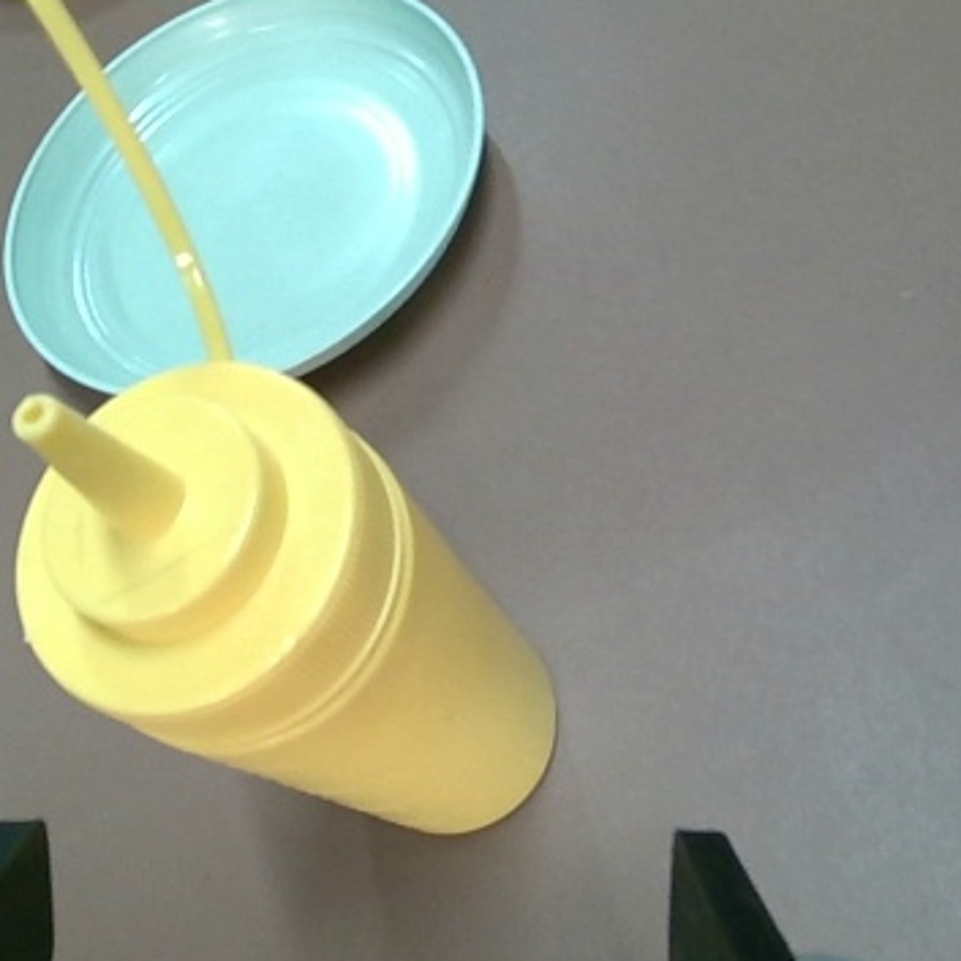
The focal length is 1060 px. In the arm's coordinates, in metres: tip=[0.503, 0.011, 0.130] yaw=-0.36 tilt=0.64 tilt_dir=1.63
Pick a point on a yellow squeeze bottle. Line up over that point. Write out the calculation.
Yellow squeeze bottle: at (289, 616)
Going straight down, the gripper lands at: (549, 903)
Offset right in the image ≈ -0.004 m
Offset up in the image ≈ 0.031 m
Image right, in the arm's axes = (cos(yaw), sin(yaw)) = (cos(-0.36), sin(-0.36)) = (0.936, -0.352)
Image up, in the arm's axes = (-sin(yaw), cos(yaw)) = (0.352, 0.936)
Move = offset right × image right + offset up × image up = -0.004 × (0.936, -0.352) + 0.031 × (0.352, 0.936) = (0.007, 0.030) m
Target = tip + move = (0.503, 0.011) + (0.007, 0.030) = (0.510, 0.041) m
Distance to move = √(0.007² + 0.030²) = 0.031 m
Already lined up (within 0.02 m)? 0.031 ≥ 0.02, so no
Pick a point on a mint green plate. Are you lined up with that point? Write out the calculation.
Mint green plate: at (289, 137)
Going straight down, the gripper lands at: (549, 903)
Offset right in the image ≈ -0.087 m
Offset up in the image ≈ 0.292 m
Image right, in the arm's axes = (cos(yaw), sin(yaw)) = (cos(-0.36), sin(-0.36)) = (0.936, -0.352)
Image up, in the arm's axes = (-sin(yaw), cos(yaw)) = (0.352, 0.936)
Move = offset right × image right + offset up × image up = -0.087 × (0.936, -0.352) + 0.292 × (0.352, 0.936) = (0.021, 0.304) m
Target = tip + move = (0.503, 0.011) + (0.021, 0.304) = (0.524, 0.315) m
Distance to move = √(0.021² + 0.304²) = 0.305 m
Lined up (within 0.02 m)? 0.305 ≥ 0.02, so no
